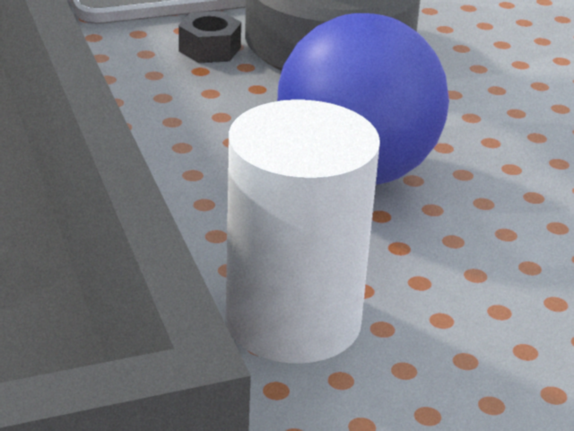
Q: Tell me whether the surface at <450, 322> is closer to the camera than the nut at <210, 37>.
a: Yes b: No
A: a
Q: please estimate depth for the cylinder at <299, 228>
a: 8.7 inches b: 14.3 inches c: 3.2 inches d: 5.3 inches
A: b
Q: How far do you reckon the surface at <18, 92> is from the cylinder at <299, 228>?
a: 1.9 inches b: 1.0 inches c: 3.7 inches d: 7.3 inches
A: d
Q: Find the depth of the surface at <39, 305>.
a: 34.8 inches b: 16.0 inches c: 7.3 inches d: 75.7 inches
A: b
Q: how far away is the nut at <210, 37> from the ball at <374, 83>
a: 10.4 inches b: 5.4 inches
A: b
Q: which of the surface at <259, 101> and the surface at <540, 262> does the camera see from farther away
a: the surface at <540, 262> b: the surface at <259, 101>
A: b
